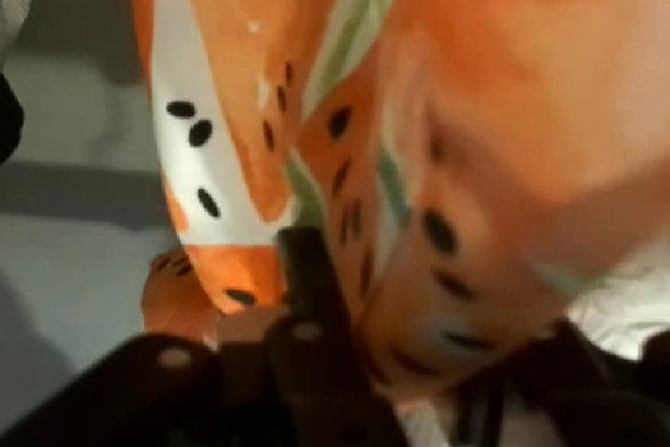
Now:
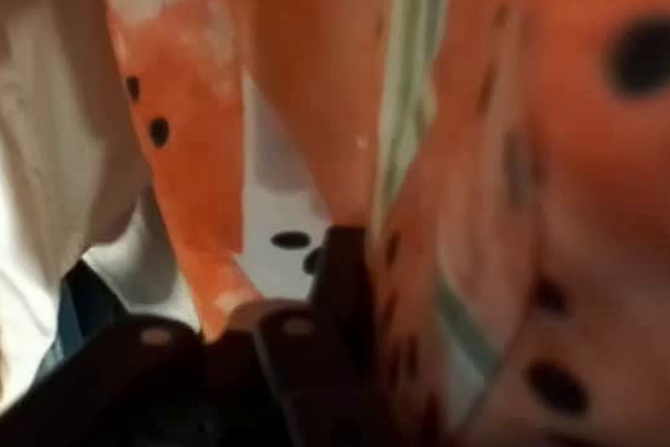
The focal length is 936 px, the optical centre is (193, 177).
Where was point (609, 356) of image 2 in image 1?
on the gripper
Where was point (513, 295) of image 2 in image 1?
on the gripper
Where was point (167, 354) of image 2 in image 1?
on the gripper
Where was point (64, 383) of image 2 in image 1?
on the gripper
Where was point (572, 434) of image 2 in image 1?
on the gripper
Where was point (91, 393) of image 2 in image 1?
on the gripper
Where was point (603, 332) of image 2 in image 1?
on the gripper
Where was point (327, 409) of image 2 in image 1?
on the gripper
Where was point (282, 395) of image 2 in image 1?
on the gripper
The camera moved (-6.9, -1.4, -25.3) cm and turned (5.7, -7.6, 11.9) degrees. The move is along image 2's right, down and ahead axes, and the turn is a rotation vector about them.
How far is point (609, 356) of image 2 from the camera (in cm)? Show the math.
Match in image 1: it moves with the camera, so can't triangulate
Depth ≈ 7.6 cm
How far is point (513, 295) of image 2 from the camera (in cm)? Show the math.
Match in image 1: it moves with the camera, so can't triangulate
Depth ≈ 8.0 cm
